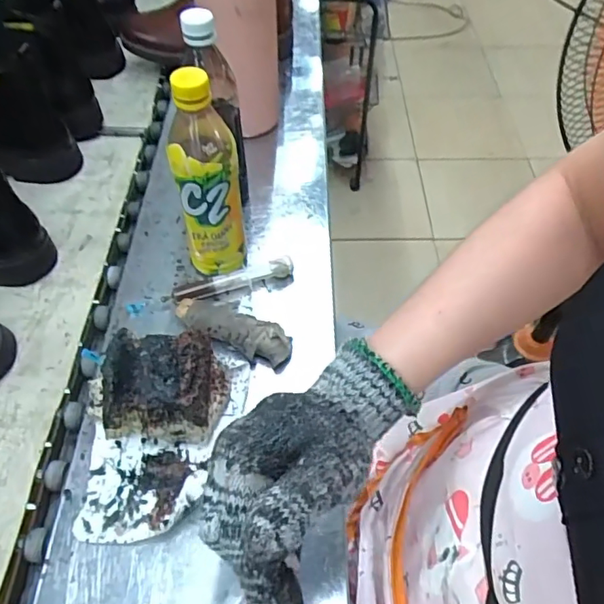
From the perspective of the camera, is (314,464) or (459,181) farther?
(459,181)

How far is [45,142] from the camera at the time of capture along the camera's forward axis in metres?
0.67

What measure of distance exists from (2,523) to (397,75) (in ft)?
6.76

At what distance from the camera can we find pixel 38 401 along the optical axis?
1.658 ft

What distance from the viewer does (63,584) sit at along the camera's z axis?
38.4 centimetres

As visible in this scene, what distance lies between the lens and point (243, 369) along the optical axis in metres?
0.49

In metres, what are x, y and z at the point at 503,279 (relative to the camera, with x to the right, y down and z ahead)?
(0.122, -0.014, 0.313)

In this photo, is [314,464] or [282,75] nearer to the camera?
[314,464]

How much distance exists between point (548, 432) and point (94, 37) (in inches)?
33.58

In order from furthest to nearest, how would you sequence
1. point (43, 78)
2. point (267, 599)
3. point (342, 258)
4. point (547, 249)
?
point (342, 258) > point (43, 78) > point (547, 249) > point (267, 599)

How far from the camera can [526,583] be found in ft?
0.79

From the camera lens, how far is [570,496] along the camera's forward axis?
169 mm

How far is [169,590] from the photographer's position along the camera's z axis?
1.251ft

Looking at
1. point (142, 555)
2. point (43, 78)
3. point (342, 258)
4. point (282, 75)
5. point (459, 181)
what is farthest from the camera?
point (459, 181)

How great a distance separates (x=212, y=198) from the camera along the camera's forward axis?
0.47 metres

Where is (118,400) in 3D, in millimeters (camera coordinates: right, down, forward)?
(-139, 75, 392)

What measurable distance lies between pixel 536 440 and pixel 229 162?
32.6cm

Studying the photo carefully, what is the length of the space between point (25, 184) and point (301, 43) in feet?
1.62

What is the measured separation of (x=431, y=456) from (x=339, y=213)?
4.234ft

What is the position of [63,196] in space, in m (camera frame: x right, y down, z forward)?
(-0.314, -0.139, 0.680)

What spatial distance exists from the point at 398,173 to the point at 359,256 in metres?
0.40

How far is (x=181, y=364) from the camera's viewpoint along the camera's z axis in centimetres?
40.6

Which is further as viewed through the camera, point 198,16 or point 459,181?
point 459,181
